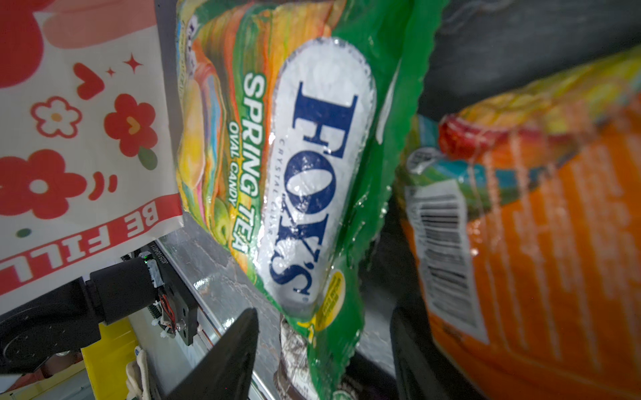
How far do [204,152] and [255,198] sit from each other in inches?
1.43

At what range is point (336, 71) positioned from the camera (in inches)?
2.56

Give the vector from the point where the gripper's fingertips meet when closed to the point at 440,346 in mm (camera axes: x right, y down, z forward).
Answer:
(35, -8, -29)

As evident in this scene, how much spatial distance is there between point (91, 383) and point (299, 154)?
73.3 cm

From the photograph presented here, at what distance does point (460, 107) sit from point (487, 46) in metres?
0.016

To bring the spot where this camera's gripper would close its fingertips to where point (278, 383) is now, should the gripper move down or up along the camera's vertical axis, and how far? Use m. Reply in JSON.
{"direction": "down", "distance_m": 0.060}

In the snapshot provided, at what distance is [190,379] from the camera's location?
5.9 cm

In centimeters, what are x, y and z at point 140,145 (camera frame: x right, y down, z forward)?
(-12.8, -3.0, 15.6)

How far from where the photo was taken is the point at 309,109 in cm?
7.0

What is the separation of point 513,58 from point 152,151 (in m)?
0.204

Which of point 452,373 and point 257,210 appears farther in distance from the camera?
point 257,210

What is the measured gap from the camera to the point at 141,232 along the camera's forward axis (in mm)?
172

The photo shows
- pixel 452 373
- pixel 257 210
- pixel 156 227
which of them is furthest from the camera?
pixel 156 227

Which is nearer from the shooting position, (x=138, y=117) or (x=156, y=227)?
(x=138, y=117)

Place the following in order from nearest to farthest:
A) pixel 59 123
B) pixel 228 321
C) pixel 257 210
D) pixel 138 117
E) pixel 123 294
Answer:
pixel 257 210 → pixel 59 123 → pixel 138 117 → pixel 228 321 → pixel 123 294

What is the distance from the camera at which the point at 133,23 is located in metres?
0.138

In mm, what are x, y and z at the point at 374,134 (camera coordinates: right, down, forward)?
(16, -17, 70)

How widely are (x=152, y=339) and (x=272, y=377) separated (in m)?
0.414

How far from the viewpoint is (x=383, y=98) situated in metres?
0.066

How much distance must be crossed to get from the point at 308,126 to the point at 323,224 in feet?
0.105

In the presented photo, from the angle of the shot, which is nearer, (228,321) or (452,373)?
(452,373)

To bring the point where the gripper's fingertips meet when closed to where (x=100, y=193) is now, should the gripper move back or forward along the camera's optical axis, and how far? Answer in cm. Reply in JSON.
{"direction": "forward", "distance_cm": 4.8}

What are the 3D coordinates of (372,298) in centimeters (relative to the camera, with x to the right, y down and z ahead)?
(2.2, 4.6, 10.4)

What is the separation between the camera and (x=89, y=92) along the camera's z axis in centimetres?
12.8

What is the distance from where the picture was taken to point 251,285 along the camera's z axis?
17.2 cm

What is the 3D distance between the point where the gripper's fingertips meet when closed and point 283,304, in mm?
18

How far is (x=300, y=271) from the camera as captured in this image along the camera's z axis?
0.090 metres
